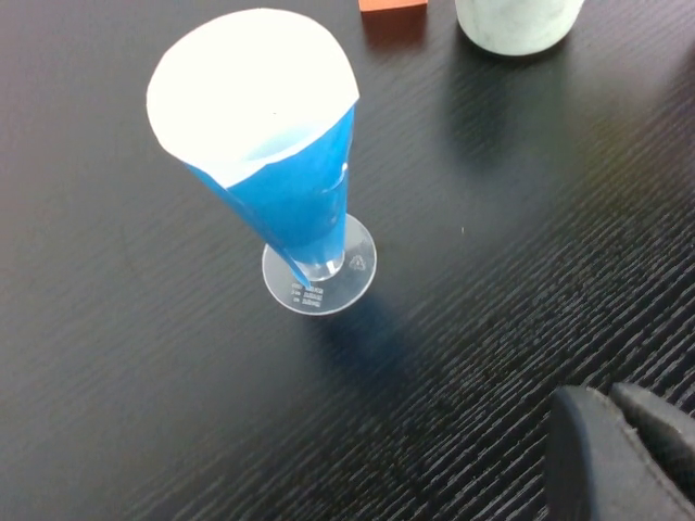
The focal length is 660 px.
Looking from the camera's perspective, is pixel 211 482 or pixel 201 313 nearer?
pixel 211 482

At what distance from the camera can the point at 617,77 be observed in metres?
0.339

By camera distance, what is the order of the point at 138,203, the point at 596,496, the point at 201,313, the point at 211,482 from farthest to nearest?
the point at 138,203
the point at 201,313
the point at 211,482
the point at 596,496

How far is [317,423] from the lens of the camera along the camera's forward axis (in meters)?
0.281

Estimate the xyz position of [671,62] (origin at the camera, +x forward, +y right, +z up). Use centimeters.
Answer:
(33.8, 16.3, 10.4)

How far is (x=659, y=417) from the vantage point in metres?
0.099

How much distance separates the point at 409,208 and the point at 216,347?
113 millimetres

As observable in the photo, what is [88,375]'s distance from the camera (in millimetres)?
305

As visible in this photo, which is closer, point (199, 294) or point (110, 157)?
point (199, 294)

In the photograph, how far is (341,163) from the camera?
0.688ft

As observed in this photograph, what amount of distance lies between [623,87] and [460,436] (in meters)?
0.196

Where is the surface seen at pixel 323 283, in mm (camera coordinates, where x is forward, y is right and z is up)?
(308, -13, -8)

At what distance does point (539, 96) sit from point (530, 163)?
41 mm

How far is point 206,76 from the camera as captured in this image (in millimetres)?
194

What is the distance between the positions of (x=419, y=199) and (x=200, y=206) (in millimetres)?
112

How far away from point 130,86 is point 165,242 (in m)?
0.108

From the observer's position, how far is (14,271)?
13.18 inches

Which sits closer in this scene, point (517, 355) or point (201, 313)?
point (517, 355)

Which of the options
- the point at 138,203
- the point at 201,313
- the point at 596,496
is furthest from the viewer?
the point at 138,203

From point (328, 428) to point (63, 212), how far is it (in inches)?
7.21

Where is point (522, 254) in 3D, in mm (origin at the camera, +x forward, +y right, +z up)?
(303, 79, 6)

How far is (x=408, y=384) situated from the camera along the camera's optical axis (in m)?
0.284

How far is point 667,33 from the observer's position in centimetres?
34.7
